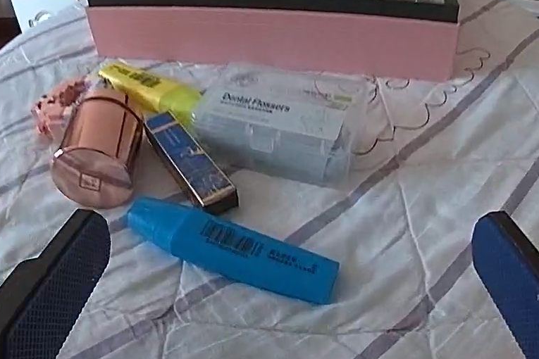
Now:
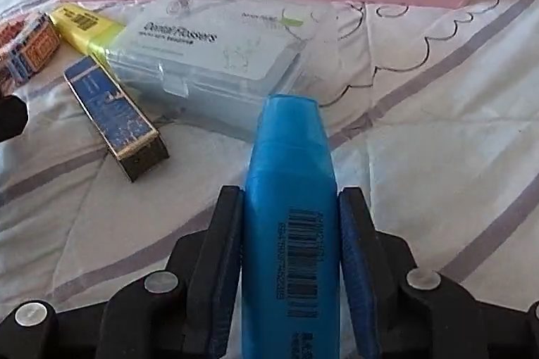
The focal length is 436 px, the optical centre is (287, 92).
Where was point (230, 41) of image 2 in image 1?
[302, 112]
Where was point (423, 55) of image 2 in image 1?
[425, 117]
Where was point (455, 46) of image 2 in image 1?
[447, 110]
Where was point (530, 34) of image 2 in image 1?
[498, 101]
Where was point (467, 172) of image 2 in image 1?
[466, 194]
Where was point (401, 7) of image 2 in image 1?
[404, 81]
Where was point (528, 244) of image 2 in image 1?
hidden
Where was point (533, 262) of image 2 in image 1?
hidden
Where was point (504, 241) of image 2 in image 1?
hidden
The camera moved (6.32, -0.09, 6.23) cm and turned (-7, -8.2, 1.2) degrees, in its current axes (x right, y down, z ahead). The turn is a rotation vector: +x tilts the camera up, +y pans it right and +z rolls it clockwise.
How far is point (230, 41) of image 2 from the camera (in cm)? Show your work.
Match in image 1: (302, 112)
Lens distortion: small
With the camera's turn undone = (302, 112) rotated by (7, 8.2, -1.2) degrees = (365, 57)
Parallax in x = 365 - 230 = 135 px
Pixels from centre = 365 - 287 = 78 px
Depth = (focal length * move right - pixels from centre * move ahead) / parallax = (436 * 6.32 - 78 * 6.23) / 135 = (2755.52 - 485.94) / 135 = 2269.58 / 135 = 16.8 cm
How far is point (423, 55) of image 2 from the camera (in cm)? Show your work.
Match in image 1: (425, 117)
Lens distortion: small
With the camera's turn undone = (425, 117) rotated by (7, 8.2, -1.2) degrees = (498, 60)
Parallax in x = 498 - 423 = 75 px
Pixels from centre = 498 - 287 = 211 px
Depth = (focal length * move right - pixels from centre * move ahead) / parallax = (436 * 6.32 - 211 * 6.23) / 75 = (2755.52 - 1314.53) / 75 = 1440.99 / 75 = 19.2 cm
